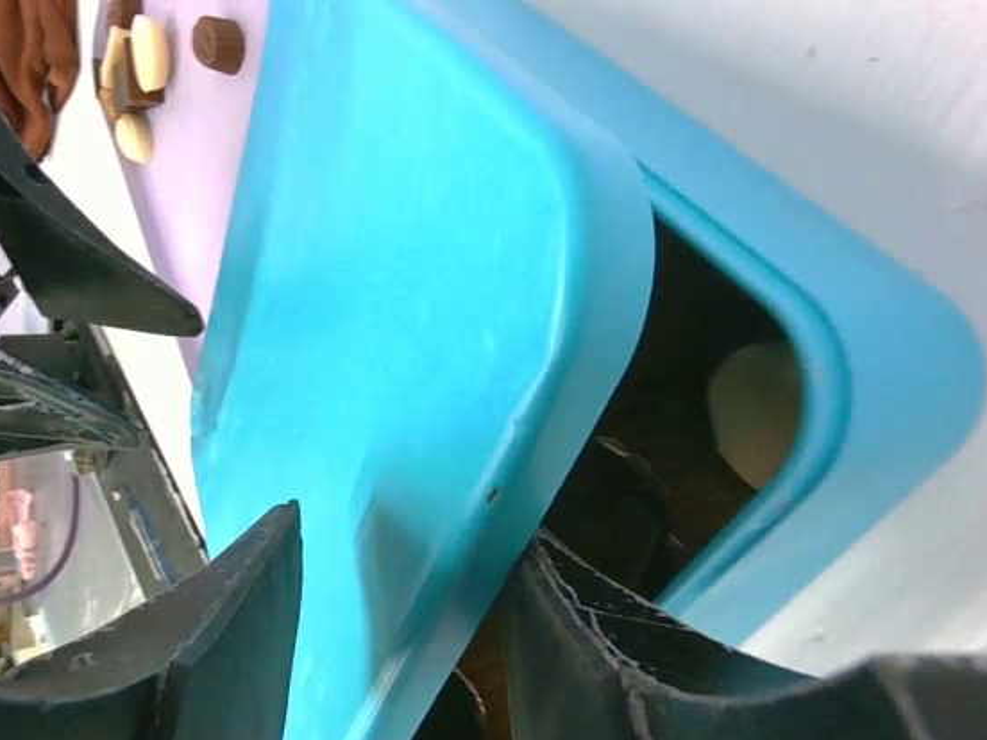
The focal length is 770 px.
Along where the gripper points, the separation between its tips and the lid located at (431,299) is 0.020 m.
